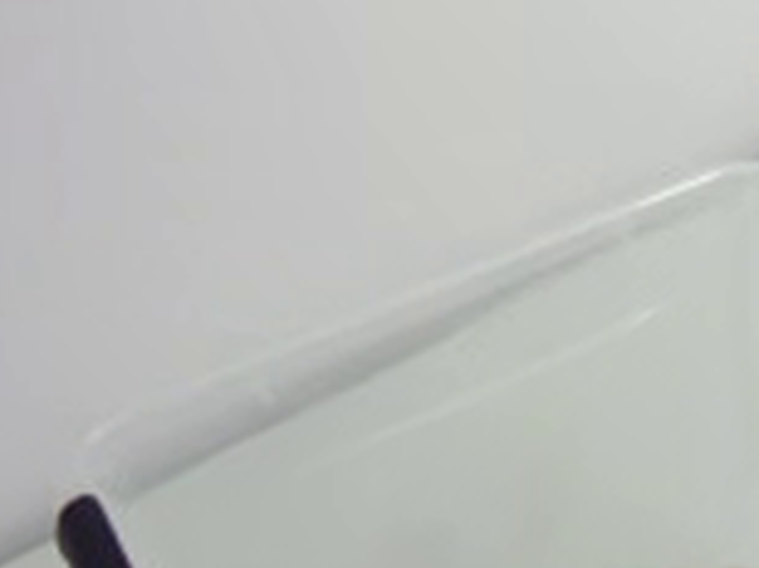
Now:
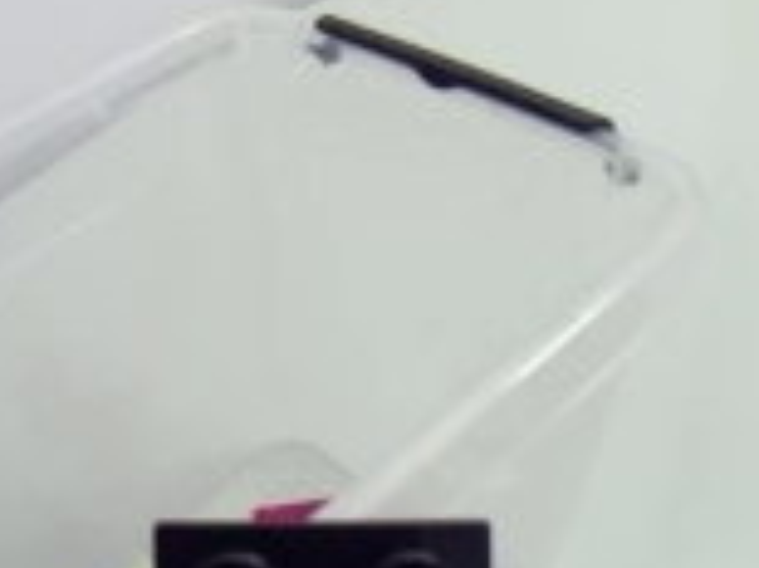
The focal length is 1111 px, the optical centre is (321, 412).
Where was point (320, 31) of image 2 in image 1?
out of view
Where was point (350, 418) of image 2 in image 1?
out of view
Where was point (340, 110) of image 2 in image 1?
out of view
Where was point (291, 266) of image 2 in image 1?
out of view
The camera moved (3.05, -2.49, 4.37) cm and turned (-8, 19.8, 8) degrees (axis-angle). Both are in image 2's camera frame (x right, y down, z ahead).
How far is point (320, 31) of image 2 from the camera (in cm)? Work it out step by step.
Match in image 1: out of view, so can't triangulate
Estimated depth ≈ 33.2 cm
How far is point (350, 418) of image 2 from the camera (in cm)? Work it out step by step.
Match in image 1: out of view, so can't triangulate
Estimated depth ≈ 42.8 cm
